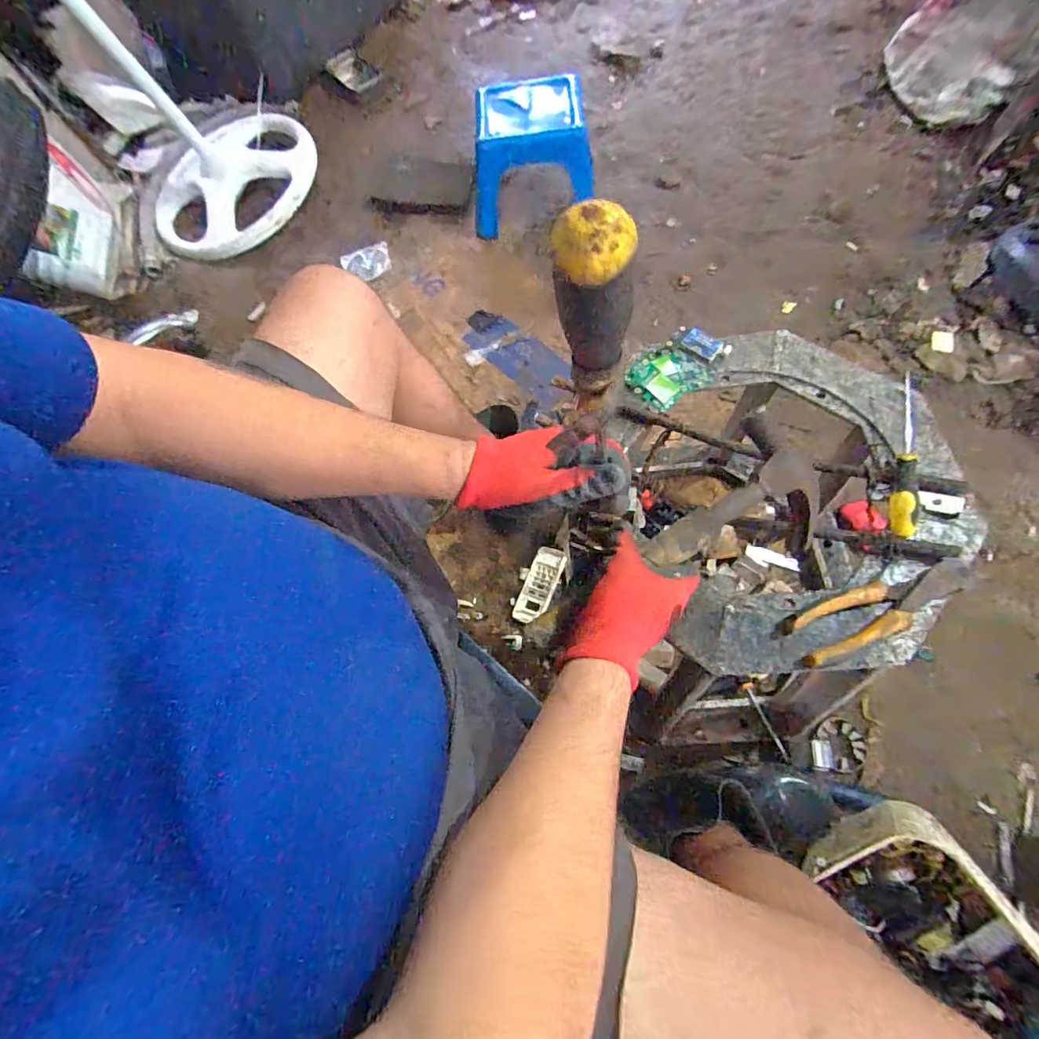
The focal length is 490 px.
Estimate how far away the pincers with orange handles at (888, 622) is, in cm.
44.1
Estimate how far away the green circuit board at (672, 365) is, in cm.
58.4
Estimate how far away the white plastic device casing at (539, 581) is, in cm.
83.0
